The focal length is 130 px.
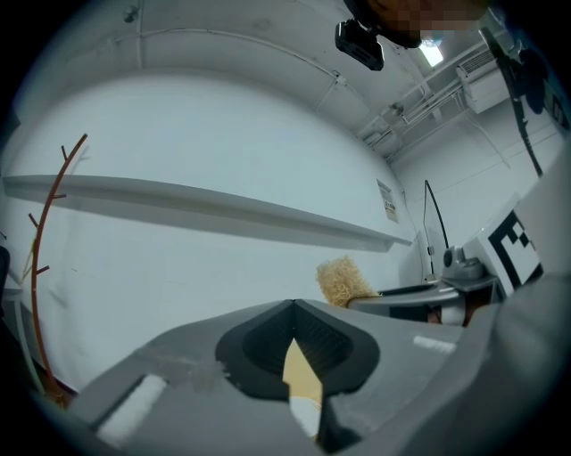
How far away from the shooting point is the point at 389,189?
1541mm

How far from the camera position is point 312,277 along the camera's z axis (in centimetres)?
81.2

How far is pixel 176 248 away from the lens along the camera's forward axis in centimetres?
53.2

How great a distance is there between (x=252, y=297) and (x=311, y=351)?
2.080ft

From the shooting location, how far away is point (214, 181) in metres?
0.56

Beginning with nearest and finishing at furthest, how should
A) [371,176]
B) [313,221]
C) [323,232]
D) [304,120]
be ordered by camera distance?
[313,221], [323,232], [304,120], [371,176]

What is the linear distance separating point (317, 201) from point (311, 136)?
0.69 metres

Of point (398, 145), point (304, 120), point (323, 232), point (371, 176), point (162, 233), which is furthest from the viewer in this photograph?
point (398, 145)

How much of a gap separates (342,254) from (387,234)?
1.933 feet

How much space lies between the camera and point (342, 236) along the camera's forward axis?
1045 mm

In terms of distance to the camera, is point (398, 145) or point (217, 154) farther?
point (398, 145)

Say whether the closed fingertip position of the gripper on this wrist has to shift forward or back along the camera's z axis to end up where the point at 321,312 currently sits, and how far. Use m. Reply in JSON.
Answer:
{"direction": "back", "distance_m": 0.032}

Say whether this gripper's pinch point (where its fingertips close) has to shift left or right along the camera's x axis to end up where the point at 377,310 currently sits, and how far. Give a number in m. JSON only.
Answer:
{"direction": "right", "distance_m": 0.068}

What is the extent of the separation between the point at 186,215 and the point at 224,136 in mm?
498

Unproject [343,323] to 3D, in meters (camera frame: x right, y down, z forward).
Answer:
(0.030, 0.051, 0.061)

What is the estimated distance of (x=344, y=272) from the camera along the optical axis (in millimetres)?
137

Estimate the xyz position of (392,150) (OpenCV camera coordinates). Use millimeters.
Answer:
(1750, -1361, 1729)

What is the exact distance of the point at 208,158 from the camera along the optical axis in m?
0.57

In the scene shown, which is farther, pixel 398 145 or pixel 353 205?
pixel 398 145

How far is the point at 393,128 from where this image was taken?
1.38m

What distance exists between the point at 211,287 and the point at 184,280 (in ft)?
0.44

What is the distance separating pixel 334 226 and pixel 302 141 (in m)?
0.72

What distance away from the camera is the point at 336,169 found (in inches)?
40.63

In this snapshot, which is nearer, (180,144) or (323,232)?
(180,144)

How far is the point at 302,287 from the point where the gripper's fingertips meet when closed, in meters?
0.71

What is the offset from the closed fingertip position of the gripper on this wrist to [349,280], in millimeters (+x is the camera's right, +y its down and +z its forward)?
(56, 0, 20)

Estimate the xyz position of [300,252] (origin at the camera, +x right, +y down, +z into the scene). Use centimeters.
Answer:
(7.6, 13.7, 82.8)
